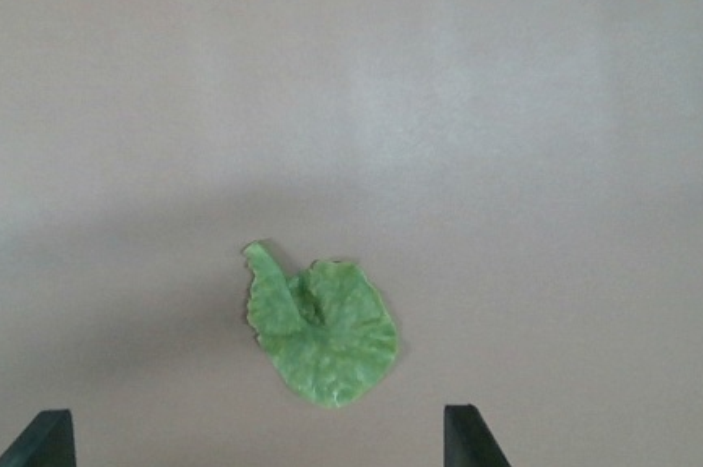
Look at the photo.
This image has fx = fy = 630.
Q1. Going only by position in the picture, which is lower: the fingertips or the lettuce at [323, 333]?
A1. the fingertips

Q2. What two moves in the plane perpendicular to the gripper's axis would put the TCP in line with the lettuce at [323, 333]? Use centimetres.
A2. right: 3, down: 10

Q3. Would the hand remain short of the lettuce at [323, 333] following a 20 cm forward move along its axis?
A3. yes

